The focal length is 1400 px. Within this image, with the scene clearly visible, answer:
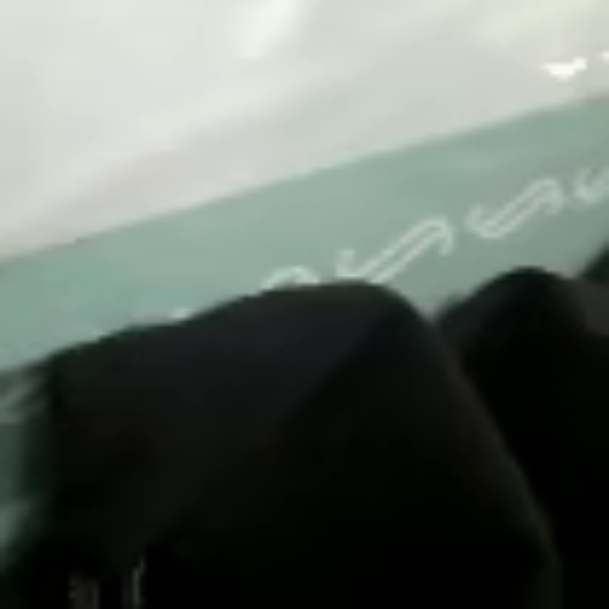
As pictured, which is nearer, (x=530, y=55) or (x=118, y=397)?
(x=118, y=397)

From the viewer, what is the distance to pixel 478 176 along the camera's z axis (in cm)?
23.0

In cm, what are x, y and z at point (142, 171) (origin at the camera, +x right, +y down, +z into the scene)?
(-1.9, -1.5, 16.0)

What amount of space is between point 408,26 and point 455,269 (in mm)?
61

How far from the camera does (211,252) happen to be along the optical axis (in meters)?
0.179

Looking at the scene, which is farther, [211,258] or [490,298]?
[490,298]

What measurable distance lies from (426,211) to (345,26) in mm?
50

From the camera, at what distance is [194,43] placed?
0.510 feet

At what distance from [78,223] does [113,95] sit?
0.015 metres

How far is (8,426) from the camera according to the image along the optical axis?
0.163 m

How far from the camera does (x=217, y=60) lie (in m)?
0.160

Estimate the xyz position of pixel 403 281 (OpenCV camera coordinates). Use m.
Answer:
(0.016, -0.004, 0.226)

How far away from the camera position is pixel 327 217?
198mm

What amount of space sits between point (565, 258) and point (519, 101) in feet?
0.185

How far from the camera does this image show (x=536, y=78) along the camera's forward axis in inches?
9.01

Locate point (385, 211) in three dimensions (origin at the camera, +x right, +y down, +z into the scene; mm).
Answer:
(12, -14, 211)

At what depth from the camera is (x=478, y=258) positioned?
24.5 centimetres

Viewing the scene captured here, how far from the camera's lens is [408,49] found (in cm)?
19.3

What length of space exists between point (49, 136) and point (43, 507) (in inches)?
2.18

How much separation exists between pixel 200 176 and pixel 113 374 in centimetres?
2.7
